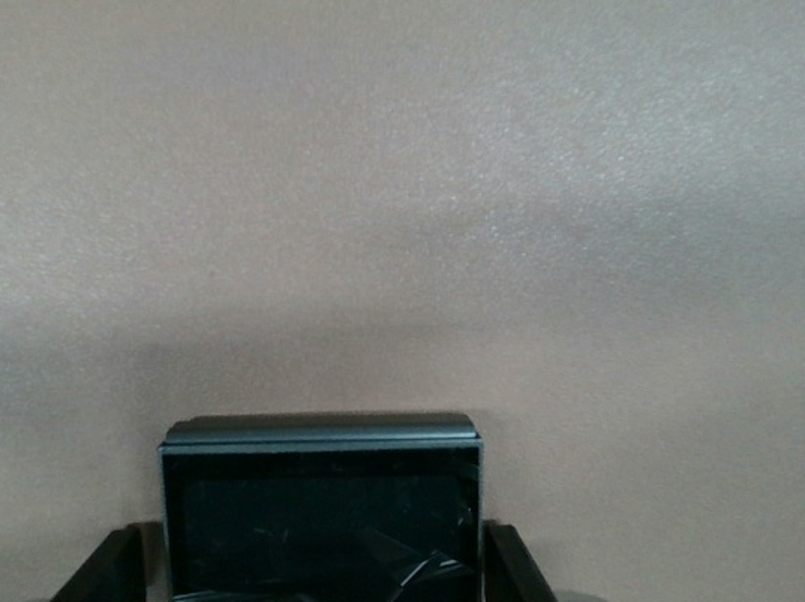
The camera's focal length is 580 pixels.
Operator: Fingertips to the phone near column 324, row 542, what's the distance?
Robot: 3.5 cm.
